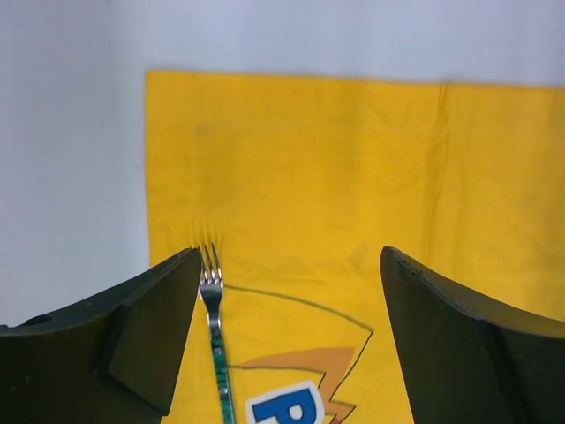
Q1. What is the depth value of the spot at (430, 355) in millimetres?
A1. 97 millimetres

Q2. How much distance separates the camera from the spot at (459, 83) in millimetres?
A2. 314 millimetres

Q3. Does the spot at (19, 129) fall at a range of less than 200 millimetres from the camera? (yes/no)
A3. no

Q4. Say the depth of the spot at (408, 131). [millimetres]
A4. 319 millimetres

